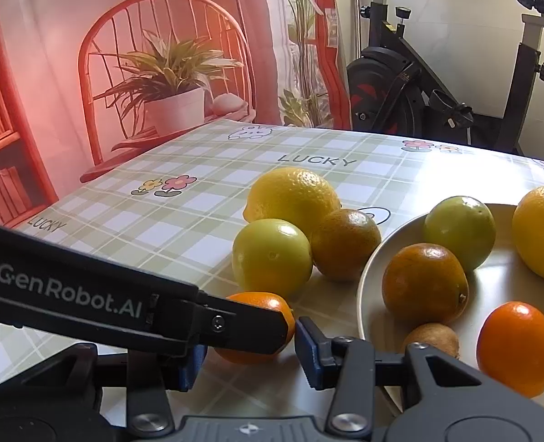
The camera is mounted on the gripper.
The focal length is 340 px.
Q1. Where along the depth axis is the point at <450, 72>, counting from the camera?
A1. 111.3 centimetres.

Q2. Where along the depth axis is the point at <323, 238>, counting from the camera?
A2. 18.7 centimetres.

Q3. Where along the depth axis is the point at <287, 422>, counting from the camera?
A3. 5.5 centimetres.

Q4. Where along the depth axis is the point at <225, 95>, counting from the camera?
A4. 73.5 centimetres.

Q5. Where along the depth axis is the point at <323, 113>, counting from the camera?
A5. 108.6 centimetres.

Q6. Where along the depth axis is the point at <58, 203>, counting from the camera?
A6. 40.0 centimetres.

Q7. How far do you reckon the point at <225, 95> is from the point at <287, 422>?
A7. 75.9 centimetres.

